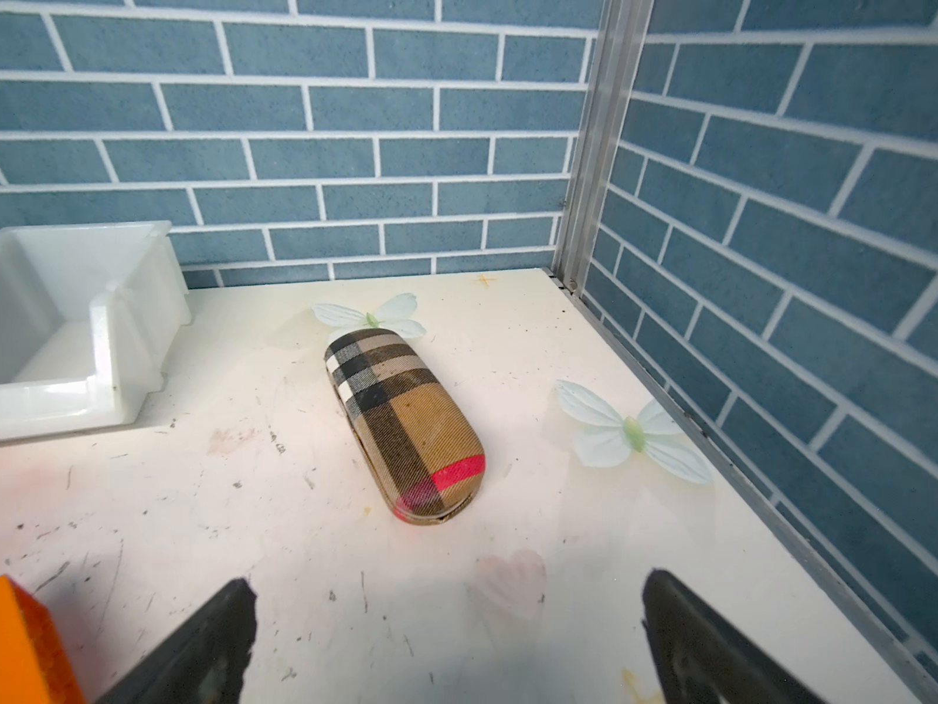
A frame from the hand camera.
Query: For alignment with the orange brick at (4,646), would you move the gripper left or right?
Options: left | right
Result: left
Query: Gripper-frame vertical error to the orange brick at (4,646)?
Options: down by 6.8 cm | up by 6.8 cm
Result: down by 6.8 cm
